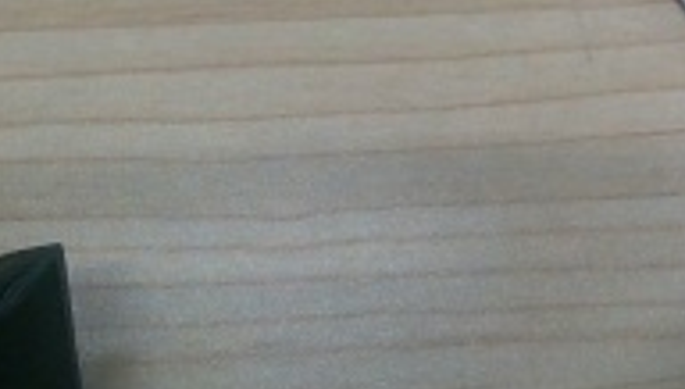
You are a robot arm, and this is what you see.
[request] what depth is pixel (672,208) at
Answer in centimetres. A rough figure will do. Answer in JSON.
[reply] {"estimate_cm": 11}
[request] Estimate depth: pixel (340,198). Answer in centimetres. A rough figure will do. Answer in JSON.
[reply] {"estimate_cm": 11}
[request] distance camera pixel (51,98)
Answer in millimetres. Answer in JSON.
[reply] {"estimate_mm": 119}
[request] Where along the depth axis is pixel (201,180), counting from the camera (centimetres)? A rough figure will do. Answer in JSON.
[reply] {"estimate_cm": 11}
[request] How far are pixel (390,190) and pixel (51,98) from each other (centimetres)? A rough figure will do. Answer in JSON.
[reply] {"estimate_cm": 5}
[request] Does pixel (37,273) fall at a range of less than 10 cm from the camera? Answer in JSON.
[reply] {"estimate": true}
